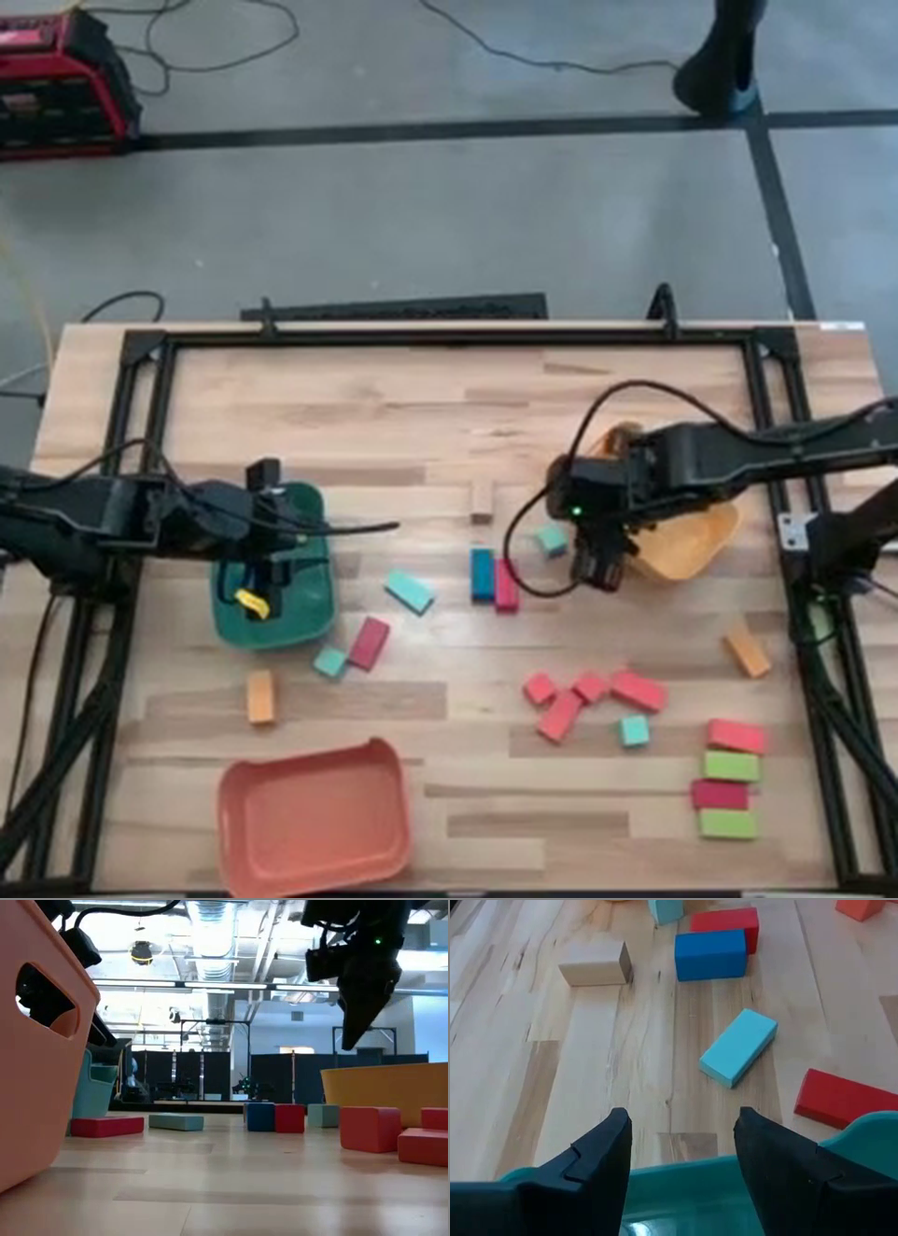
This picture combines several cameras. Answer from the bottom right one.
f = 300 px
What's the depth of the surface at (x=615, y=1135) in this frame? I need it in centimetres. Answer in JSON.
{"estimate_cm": 8}

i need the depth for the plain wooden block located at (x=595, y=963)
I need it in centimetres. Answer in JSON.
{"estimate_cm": 27}

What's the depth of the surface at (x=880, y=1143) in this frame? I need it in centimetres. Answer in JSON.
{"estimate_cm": 13}

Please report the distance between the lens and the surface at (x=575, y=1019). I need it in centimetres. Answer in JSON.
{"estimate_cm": 28}

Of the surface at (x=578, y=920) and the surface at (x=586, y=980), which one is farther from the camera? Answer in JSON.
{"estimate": "surface at (x=578, y=920)"}

